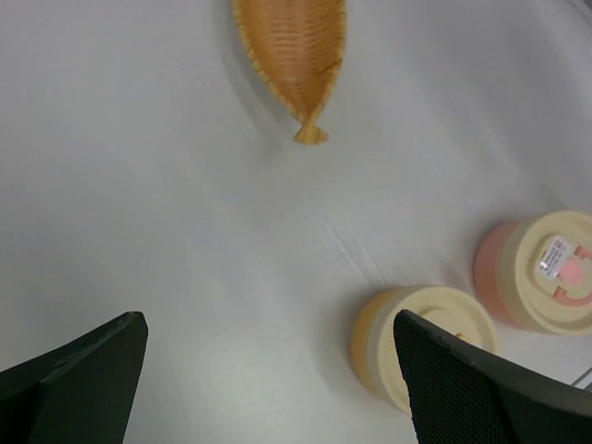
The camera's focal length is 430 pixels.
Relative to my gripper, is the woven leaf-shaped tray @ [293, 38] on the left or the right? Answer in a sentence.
Horizontally, the woven leaf-shaped tray @ [293, 38] is offset from the gripper to the right.
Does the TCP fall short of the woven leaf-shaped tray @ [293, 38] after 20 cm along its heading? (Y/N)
Y
